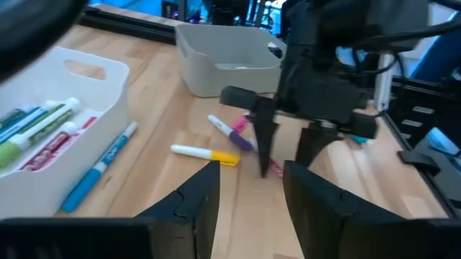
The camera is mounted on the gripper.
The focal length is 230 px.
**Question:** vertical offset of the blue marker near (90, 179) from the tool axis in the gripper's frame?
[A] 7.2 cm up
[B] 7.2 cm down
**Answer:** B

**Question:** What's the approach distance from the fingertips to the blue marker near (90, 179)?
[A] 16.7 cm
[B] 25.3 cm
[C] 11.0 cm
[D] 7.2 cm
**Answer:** C

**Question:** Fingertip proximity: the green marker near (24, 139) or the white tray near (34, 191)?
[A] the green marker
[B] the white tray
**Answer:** B

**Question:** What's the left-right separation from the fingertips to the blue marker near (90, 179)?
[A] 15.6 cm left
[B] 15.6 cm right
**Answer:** A

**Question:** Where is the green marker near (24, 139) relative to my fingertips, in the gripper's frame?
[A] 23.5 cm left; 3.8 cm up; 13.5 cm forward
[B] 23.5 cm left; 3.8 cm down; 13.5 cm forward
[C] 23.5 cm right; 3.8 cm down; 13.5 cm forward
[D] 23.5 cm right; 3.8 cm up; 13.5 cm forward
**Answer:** B

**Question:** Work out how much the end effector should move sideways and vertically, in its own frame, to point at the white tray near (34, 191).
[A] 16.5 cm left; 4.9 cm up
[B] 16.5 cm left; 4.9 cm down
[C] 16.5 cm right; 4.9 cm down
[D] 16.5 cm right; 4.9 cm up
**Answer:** B

